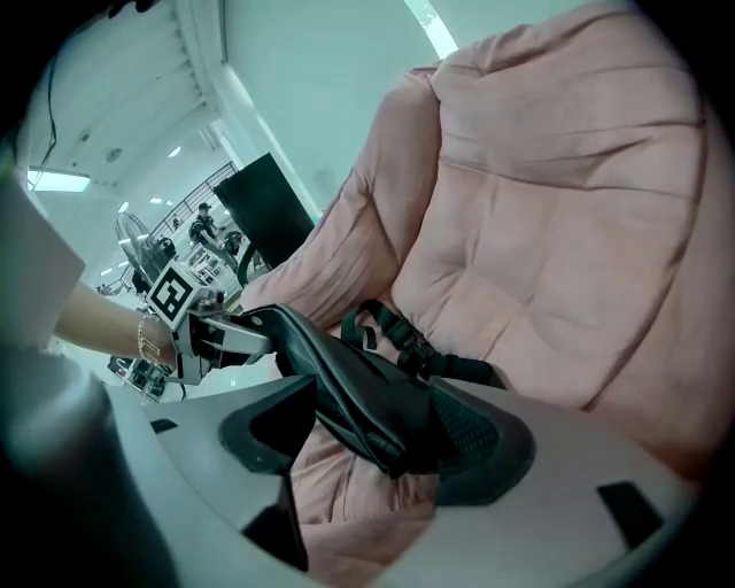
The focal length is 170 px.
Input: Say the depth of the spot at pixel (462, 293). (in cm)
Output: The spot at pixel (462, 293) sits about 24.8 centimetres away.
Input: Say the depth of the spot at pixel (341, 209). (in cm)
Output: The spot at pixel (341, 209) sits about 34.3 centimetres away.
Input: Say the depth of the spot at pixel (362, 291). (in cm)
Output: The spot at pixel (362, 291) sits about 36.4 centimetres away.
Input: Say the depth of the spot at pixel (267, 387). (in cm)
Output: The spot at pixel (267, 387) sits about 6.4 centimetres away.
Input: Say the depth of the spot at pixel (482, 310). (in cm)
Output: The spot at pixel (482, 310) sits about 21.5 centimetres away.
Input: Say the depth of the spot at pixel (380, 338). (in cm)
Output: The spot at pixel (380, 338) sits about 34.3 centimetres away.
